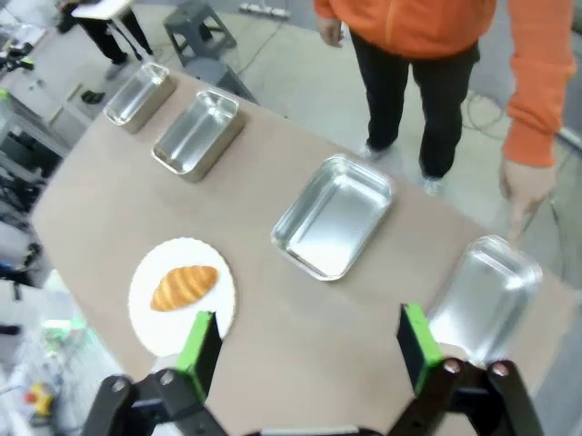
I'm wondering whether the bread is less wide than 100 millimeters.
yes
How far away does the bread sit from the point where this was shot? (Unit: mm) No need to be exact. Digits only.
520
